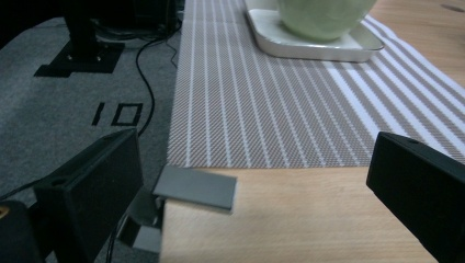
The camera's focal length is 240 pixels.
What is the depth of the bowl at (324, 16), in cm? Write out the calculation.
True size ~ 8.7 cm
Edges: (281, 20), (360, 20)
Size in the image = 360 - 281 = 79 px
Distance from the camera = focal length * true size / size in the image = 240 * 8.7 / 79 = 26.4 cm
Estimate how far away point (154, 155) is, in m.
0.882
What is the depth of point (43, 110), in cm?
96.8
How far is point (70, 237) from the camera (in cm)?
5.6
